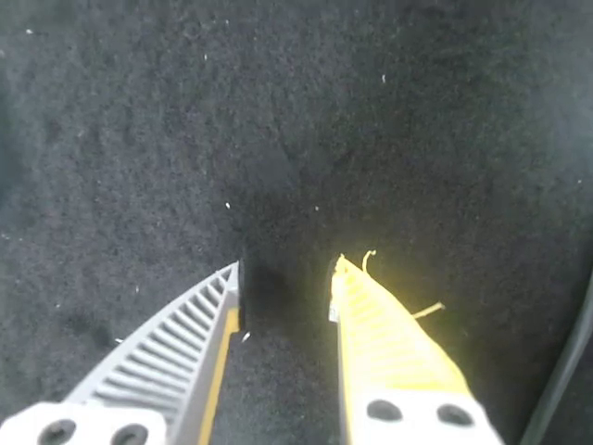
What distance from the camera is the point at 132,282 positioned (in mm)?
126

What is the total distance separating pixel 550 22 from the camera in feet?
0.408

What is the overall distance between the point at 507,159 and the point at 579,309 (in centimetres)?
5.0

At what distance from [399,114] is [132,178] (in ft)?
0.266

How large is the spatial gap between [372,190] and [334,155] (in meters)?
0.015

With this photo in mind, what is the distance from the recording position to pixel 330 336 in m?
0.127

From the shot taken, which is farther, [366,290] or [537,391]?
[537,391]

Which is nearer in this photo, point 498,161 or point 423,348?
point 423,348

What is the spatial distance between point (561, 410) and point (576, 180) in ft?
0.230

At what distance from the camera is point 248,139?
12.5 centimetres

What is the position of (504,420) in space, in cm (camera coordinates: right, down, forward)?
(6.7, 6.2, 12.9)

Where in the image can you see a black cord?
(565, 372)

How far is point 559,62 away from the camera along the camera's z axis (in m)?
0.125

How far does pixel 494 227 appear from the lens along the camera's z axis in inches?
4.98

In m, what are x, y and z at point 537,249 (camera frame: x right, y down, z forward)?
(0.076, 0.010, 0.127)

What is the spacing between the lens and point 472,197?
12.6 cm

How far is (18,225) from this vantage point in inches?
4.92

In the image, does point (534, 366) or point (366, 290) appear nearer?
point (366, 290)
